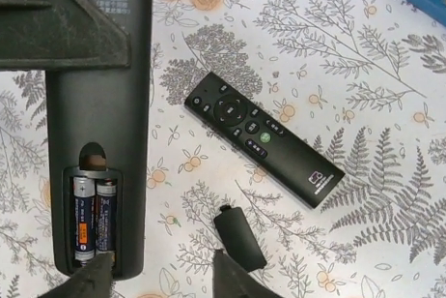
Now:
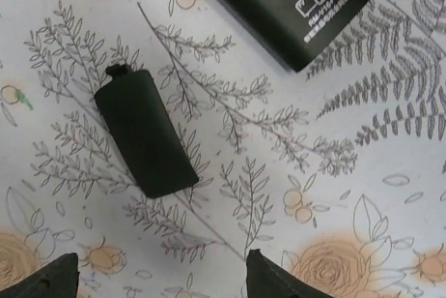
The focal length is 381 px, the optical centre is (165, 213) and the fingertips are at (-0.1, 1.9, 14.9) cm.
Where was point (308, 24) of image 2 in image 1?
[315, 187]
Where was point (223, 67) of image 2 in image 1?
[277, 207]
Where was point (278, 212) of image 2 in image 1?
[314, 285]
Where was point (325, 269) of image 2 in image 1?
out of view
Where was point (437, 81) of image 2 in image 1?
[392, 213]
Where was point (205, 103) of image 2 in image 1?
[268, 224]
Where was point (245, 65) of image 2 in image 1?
[288, 206]
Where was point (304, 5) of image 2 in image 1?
[312, 179]
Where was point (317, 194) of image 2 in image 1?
[336, 275]
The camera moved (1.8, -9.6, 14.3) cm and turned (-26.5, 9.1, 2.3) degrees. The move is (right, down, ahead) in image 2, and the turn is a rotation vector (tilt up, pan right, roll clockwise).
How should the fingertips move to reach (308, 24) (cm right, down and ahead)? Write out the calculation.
Match in image 1: (315, 187)
Lens distortion: small
Corrected for the turn = (315, 187) rotated by (26.5, -9.1, -2.3) degrees = (260, -10)
Shift in x = 260 - 308 = -48 px
Pixels from centre = 260 - 165 = 95 px
Depth = (focal length × move right - pixels from centre × move ahead) / shift = (381 × 1.8 - 95 × 14.3) / (-48) = (685.8 - 1358.5) / (-48) = -672.7 / (-48) = 14.0 cm
Right of the camera = (x - centre x) × depth / focal length = (308 - 165) × 14.0 / 381 = 5.3 cm
Down from the camera = (y - centre y) × depth / focal length = (24 - 213) × 14.0 / 381 = -6.9 cm
From the fingertips = (right, down, depth) - fingertips = (5.3, -6.9, 14.0) - (-0.1, 1.9, 14.9) = (5.4, -8.8, -0.9) cm
Between the fingers? no
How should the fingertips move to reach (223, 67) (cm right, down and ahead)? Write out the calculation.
Match in image 1: (277, 207)
Lens distortion: small
Corrected for the turn = (277, 207) rotated by (26.5, -9.1, -2.3) degrees = (218, 15)
Shift in y = 15 - 67 = -52 px
Pixels from centre = 15 - 213 = -198 px
Depth = (focal length × move down - pixels from centre × move ahead) / shift = (381 × (-9.6) - (-198) × 14.3) / (-52) = (-3657.6 - (-2831.4)) / (-52) = -826.2 / (-52) = 15.9 cm
Right of the camera = (x - centre x) × depth / focal length = (223 - 165) × 15.9 / 381 = 2.4 cm
Down from the camera = (y - centre y) × depth / focal length = (67 - 213) × 15.9 / 381 = -6.1 cm
From the fingertips = (right, down, depth) - fingertips = (2.4, -6.1, 15.9) - (-0.1, 1.9, 14.9) = (2.5, -8.0, 1.0) cm
Between the fingers? no
